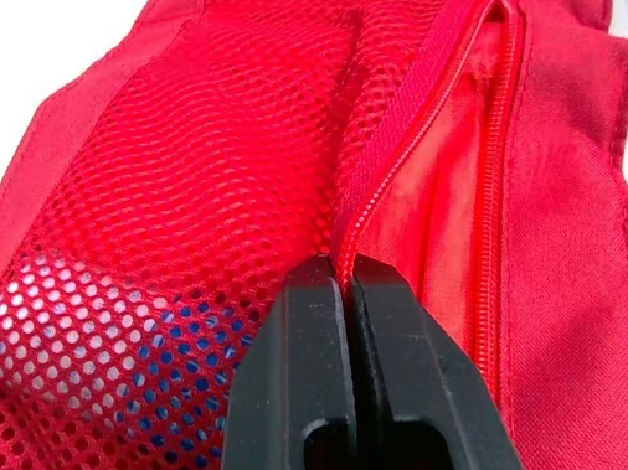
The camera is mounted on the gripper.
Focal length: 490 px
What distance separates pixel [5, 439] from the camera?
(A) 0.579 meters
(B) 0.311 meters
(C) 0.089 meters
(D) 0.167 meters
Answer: (C)
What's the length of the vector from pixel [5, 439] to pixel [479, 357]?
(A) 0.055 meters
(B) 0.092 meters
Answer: (B)
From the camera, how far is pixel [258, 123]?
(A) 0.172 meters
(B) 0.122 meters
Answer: (B)
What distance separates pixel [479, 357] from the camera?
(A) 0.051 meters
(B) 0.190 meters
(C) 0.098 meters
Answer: (C)
